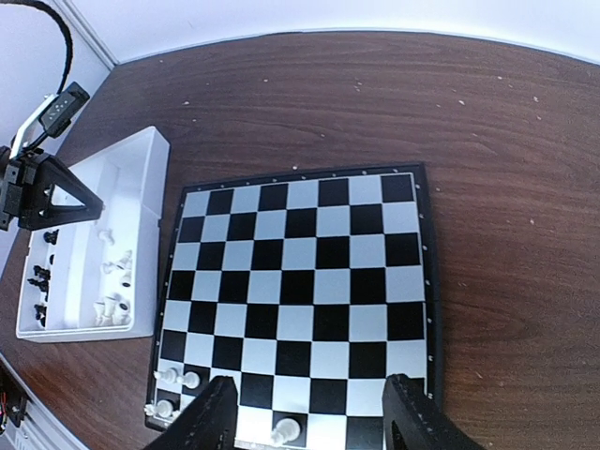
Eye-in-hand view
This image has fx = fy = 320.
**Advance the TCP 2.8 inches along its approach direction: would it remain short of the black square at pixel <367, 355>? Yes or no?**
yes

**right of the claw: the black square at pixel <367, 355>? Yes or no?**
yes

**Which way to the white pawn at pixel <190, 380> from the tool tip, left or right?**
left

